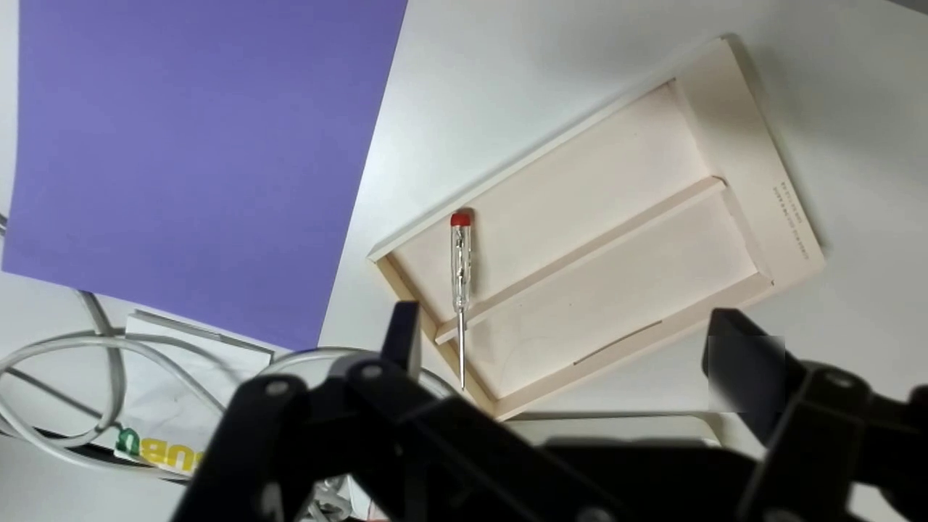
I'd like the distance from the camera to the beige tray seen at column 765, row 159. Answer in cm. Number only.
36.0
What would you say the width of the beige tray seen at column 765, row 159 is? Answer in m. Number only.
0.187
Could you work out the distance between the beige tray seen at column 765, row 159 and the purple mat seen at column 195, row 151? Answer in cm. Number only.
41.1
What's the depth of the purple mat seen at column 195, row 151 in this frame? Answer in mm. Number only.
406
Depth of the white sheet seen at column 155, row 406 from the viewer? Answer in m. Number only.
0.491
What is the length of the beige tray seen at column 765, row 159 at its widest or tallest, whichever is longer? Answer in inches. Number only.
11.3
